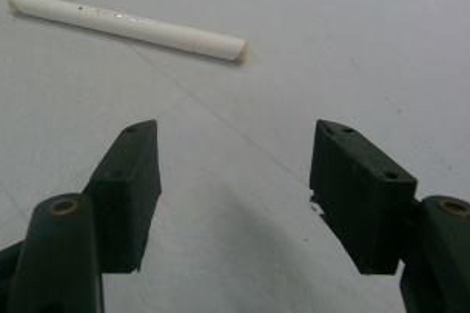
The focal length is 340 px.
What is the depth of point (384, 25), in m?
0.216
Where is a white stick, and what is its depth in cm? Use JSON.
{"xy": [127, 25], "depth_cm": 18.9}
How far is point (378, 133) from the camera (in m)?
0.163
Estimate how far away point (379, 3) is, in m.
0.230
